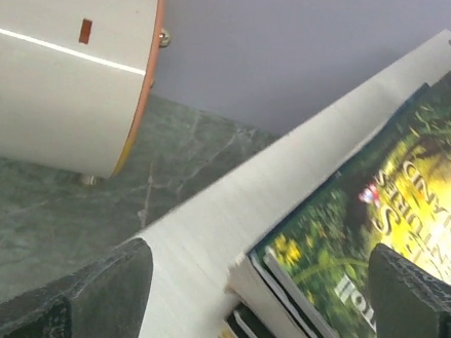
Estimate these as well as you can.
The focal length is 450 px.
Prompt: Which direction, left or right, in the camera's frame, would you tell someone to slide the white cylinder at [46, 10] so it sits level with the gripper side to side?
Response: right

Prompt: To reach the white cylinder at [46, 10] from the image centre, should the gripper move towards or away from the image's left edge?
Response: towards

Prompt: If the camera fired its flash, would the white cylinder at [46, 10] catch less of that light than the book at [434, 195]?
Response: yes

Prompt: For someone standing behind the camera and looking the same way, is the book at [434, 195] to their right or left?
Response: right

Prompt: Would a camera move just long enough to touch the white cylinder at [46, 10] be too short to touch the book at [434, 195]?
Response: no

